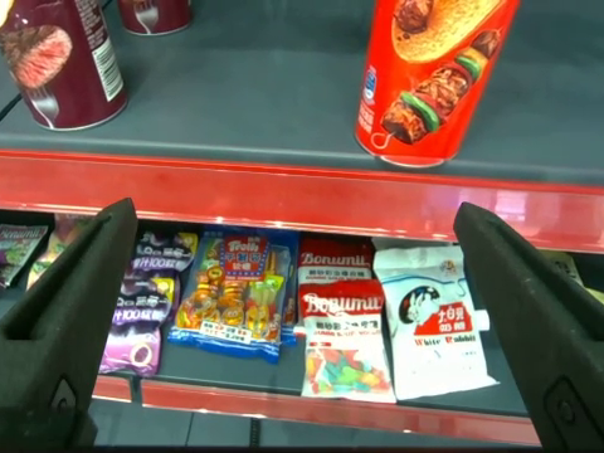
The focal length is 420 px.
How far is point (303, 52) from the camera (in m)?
0.34
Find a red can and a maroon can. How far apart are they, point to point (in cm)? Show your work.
Red can: at (437, 37), depth ≈ 19.0 cm
Maroon can: at (50, 35), depth ≈ 23.3 cm
Gap across the image ≈ 20.1 cm
Depth gap = 23.3 − 19.0 = 4.3 cm
Distance = √(gap across the image² + depth gap²) = √(20.1² + 4.3²) = 20.6 cm
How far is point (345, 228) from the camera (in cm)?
25.4
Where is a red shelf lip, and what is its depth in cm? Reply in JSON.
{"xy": [412, 420], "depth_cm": 56.3}
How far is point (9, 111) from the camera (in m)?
0.30
